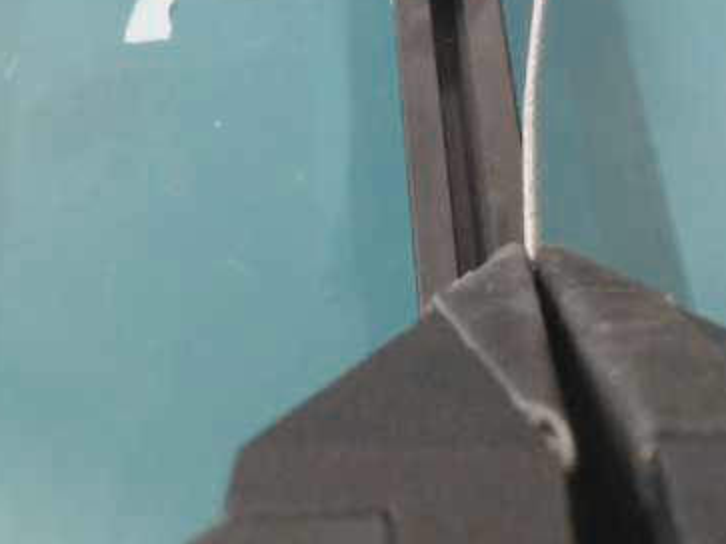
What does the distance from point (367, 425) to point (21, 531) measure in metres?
0.155

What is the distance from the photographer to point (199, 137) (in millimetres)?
278

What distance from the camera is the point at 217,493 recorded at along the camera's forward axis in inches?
8.96

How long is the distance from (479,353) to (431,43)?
131 millimetres

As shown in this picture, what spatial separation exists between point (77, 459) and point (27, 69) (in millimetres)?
105

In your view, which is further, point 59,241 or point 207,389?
point 59,241

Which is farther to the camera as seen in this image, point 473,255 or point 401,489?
point 473,255

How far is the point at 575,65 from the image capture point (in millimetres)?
274

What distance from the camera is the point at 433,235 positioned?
0.205 m

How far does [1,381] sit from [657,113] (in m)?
0.139

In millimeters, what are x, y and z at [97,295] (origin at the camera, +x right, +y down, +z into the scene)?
(-52, 4, 258)

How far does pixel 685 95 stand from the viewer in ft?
0.866

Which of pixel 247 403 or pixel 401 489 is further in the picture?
pixel 247 403

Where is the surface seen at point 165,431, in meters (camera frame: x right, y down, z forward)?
(-0.036, 0.029, 0.237)

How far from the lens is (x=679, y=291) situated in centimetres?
23.7

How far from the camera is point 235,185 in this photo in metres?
0.269

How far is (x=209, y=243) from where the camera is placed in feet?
0.856
